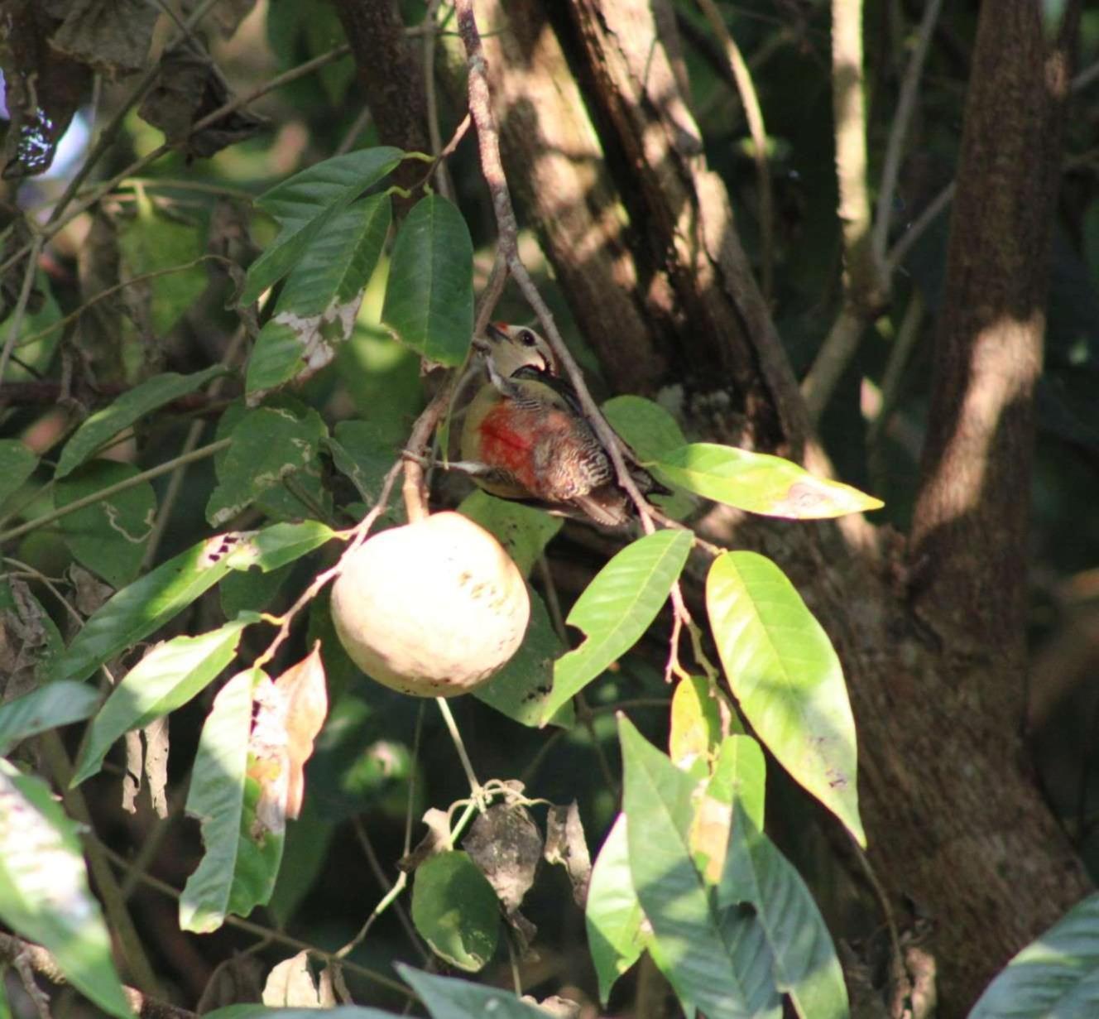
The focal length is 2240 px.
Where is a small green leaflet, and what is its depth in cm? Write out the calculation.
Location: (784, 677)
Edges: (727, 552), (864, 844)
Apparent size = sqrt((864 - 727)^2 + (844 - 552)^2) = 323 px
Actual size ≈ 13.8 cm
Distance = focal length * actual size / apparent size = 2240 * 13.8 / 323 = 95.7 cm
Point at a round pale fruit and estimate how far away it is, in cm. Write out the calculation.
Location: (431, 607)
Edges: (332, 616), (528, 598)
Apparent size = sqrt((528 - 332)^2 + (616 - 598)^2) = 197 px
Actual size ≈ 8.6 cm
Distance = focal length * actual size / apparent size = 2240 * 8.6 / 197 = 97.8 cm
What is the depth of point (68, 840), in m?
0.844
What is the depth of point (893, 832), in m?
1.422
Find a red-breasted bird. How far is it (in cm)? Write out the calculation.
Location: (539, 434)
Edges: (475, 342), (605, 525)
Apparent size = sqrt((605 - 475)^2 + (525 - 342)^2) = 224 px
Actual size ≈ 11.3 cm
Distance = focal length * actual size / apparent size = 2240 * 11.3 / 224 = 113.0 cm
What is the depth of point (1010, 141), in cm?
146.9
